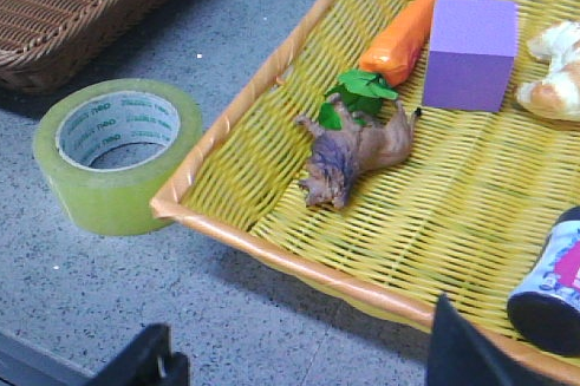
[request] Using the camera on my hand, how far up or down is the purple cube from where I point in meters? Just the number. Use signs: + is down.
[reply] -0.036
[request] How far off are the gripper fingertips from the tape in meters? Just the number.
[reply] 0.356
[request] Is 0.6 metres more than the distance from the fingertips to the ginger-like root at x=352, y=150? Return a boolean.
[reply] True
[request] Measure the sideways offset of the purple cube from the jaws. (in meters) Just the number. Positive means right.
[reply] +0.127
[request] What's the depth to the purple cube in meters? Just the number.
[reply] 0.427
